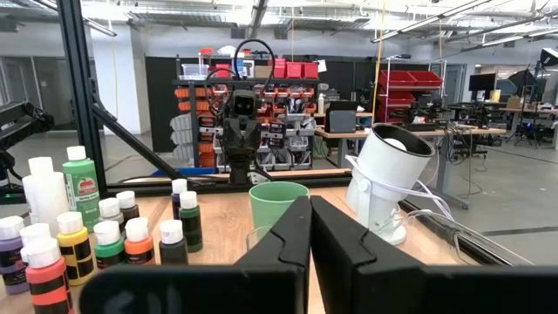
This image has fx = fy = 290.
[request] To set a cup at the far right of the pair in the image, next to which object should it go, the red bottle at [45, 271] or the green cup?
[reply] The green cup
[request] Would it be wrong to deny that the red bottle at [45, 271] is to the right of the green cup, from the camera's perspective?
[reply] No
